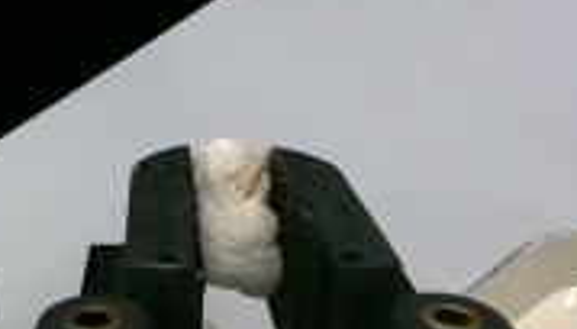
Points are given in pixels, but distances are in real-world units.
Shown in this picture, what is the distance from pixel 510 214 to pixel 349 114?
102mm

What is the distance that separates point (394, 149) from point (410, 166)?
0.048 ft

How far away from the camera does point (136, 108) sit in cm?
42.9

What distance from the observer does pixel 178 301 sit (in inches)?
2.98

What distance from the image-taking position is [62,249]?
344 millimetres

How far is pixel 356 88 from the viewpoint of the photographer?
364 mm

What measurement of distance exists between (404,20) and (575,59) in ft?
0.326

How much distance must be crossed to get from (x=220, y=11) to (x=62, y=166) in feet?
0.531

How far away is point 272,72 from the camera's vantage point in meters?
0.406

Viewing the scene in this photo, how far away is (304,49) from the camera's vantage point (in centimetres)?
41.1

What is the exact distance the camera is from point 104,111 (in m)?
0.441

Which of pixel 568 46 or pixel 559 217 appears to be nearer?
pixel 559 217

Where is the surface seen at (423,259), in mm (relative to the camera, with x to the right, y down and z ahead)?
(48, 35, 268)

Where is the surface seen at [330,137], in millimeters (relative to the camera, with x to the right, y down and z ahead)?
(18, -13, 342)

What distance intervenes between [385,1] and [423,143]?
0.441 ft

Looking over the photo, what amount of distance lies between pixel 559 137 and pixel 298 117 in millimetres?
122

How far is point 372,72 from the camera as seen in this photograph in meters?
0.371

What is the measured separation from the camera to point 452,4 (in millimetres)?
392

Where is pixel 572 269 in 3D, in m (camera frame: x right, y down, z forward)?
(0.086, 0.033, 0.235)
